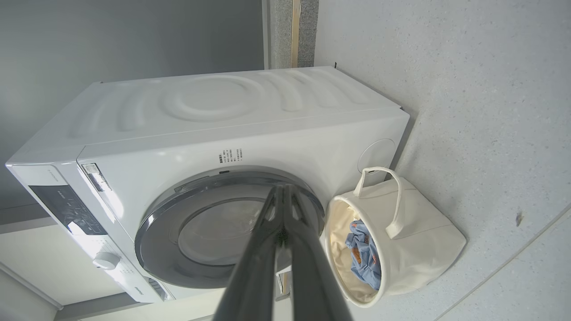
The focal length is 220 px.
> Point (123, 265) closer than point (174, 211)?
No.
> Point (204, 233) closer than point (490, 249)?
No.
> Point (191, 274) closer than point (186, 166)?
No.
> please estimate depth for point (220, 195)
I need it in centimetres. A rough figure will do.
46 cm.
